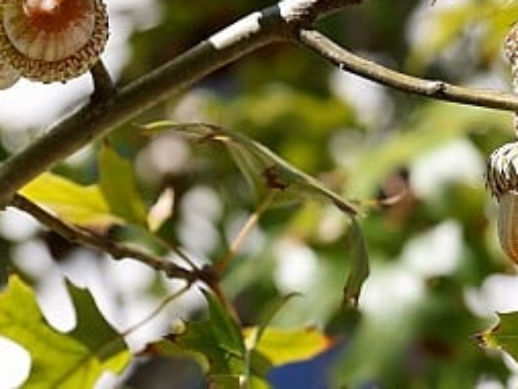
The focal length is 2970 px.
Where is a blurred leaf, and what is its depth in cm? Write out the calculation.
Position in the image: (259, 164)
Opposite edges: (146, 125), (357, 213)
Apparent size = √((357 - 146)² + (213 - 125)²) = 229 px
Physical size ≈ 4.5 cm
Depth = focal length × physical size / apparent size = 2970 × 4.5 / 229 = 58.4 cm
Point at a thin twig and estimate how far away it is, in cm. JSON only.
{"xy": [463, 91], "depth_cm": 49.6}
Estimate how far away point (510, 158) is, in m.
0.514
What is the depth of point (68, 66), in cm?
52.2
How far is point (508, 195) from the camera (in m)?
0.522
